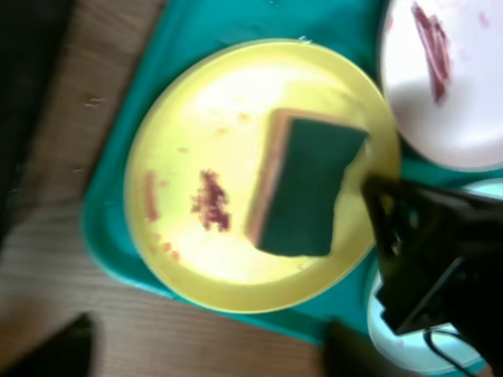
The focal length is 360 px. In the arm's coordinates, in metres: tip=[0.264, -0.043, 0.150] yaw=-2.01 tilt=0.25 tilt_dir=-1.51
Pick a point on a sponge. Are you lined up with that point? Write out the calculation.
Sponge: at (314, 141)
Where the gripper would land: (156, 177)
Error right in the picture ≈ 0.094 m
Error up in the picture ≈ 0.026 m
Picture right, in the arm's axes = (cos(yaw), sin(yaw)) = (cos(-2.01), sin(-2.01)) = (-0.425, -0.905)
Picture up, in the arm's axes = (-sin(yaw), cos(yaw)) = (0.905, -0.425)
Move = error right * picture right + error up * picture up = 0.094 * (-0.425, -0.905) + 0.026 * (0.905, -0.425) = (-0.016, -0.096) m
Target = tip + move = (0.264, -0.043) + (-0.016, -0.096) = (0.248, -0.139) m
Distance to move = sqrt((-0.016)^2 + (-0.096)^2) = 0.097 m
Lined up (within 0.02 m)? 0.097 >= 0.02, so no
